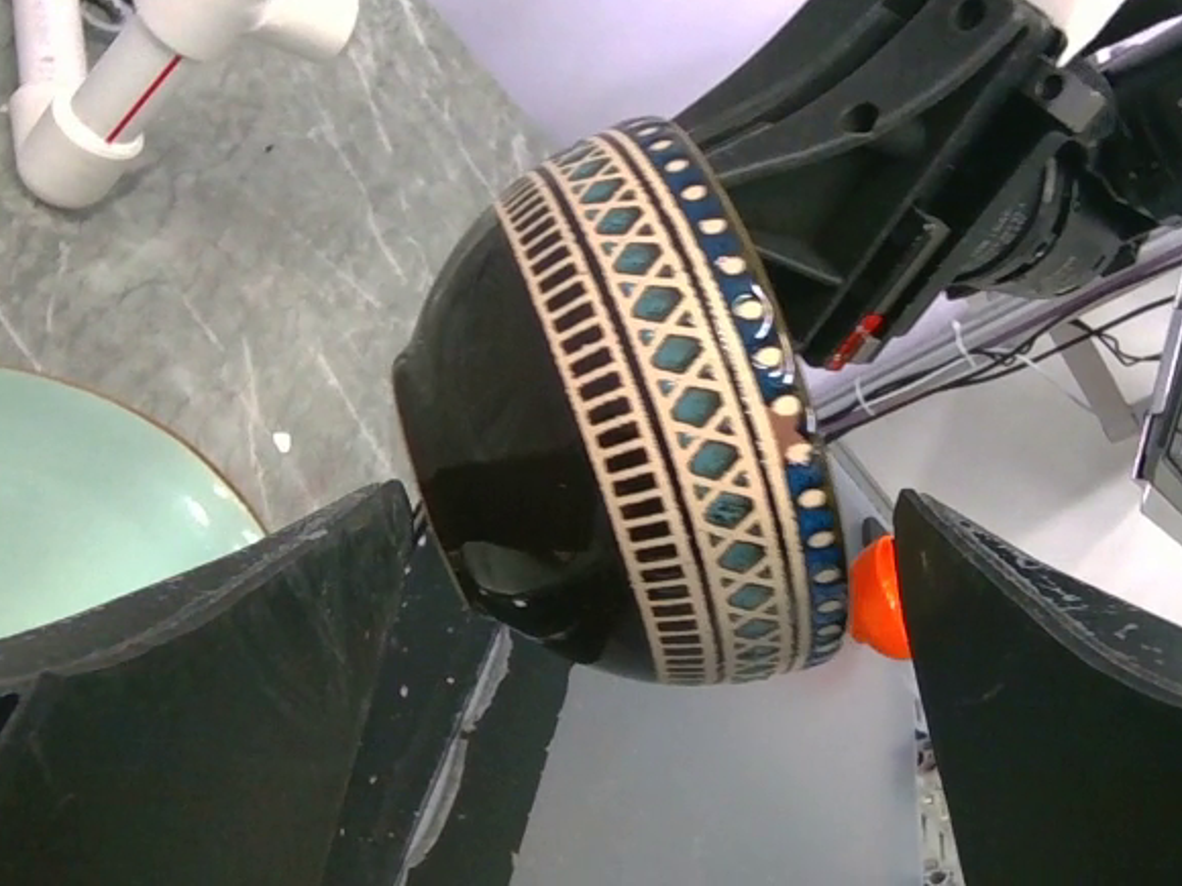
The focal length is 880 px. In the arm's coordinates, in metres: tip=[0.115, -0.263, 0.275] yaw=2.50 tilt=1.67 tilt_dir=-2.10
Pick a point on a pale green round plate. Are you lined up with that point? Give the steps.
Pale green round plate: at (17, 500)
Going straight down, the gripper lands at: (19, 867)
Error right in the image ≈ -0.061 m
Error up in the image ≈ 0.105 m
Image right, in the arm's axes = (cos(yaw), sin(yaw)) = (cos(2.50), sin(2.50)) = (-0.801, 0.598)
Image up, in the arm's axes = (-sin(yaw), cos(yaw)) = (-0.598, -0.801)
Move = error right × image right + error up × image up = -0.061 × (-0.801, 0.598) + 0.105 × (-0.598, -0.801) = (-0.014, -0.121) m
Target = tip + move = (0.115, -0.263) + (-0.014, -0.121) = (0.101, -0.384) m
Length of the move = √((-0.014)² + (-0.121)²) = 0.122 m
Lined up (within 0.02 m)? 0.122 ≥ 0.02, so no
